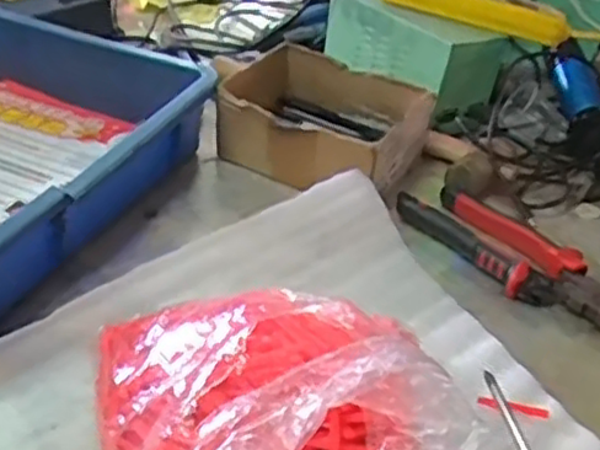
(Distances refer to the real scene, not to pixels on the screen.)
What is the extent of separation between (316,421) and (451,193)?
349 millimetres

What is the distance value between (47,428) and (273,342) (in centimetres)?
14.0

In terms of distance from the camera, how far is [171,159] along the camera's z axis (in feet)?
2.244

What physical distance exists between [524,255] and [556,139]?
175 millimetres

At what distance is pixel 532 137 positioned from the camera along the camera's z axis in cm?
76.1

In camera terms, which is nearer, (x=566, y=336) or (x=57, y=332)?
(x=57, y=332)

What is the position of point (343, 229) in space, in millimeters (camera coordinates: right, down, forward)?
(33, 3, 605)

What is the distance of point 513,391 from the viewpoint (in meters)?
0.512

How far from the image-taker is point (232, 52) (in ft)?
2.784

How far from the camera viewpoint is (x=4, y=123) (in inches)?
28.87

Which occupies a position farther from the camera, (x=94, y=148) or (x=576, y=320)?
(x=94, y=148)

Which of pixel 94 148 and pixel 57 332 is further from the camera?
pixel 94 148

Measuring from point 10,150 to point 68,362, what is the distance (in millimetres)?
273

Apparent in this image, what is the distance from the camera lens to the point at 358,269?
0.599 m

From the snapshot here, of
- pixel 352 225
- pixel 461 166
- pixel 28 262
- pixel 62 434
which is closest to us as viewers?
pixel 62 434

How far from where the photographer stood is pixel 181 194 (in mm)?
665

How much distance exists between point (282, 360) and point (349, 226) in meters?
0.184

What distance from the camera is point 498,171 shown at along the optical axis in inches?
27.50

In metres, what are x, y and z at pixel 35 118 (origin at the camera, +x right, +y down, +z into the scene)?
(-0.247, -0.099, 0.746)

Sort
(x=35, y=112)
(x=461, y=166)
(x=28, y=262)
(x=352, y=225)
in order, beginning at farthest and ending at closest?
(x=35, y=112), (x=461, y=166), (x=352, y=225), (x=28, y=262)

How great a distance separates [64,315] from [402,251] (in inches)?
9.89

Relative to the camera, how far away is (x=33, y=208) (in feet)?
1.777

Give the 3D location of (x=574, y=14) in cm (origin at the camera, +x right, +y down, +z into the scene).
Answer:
(28.2, -21.6, 81.4)
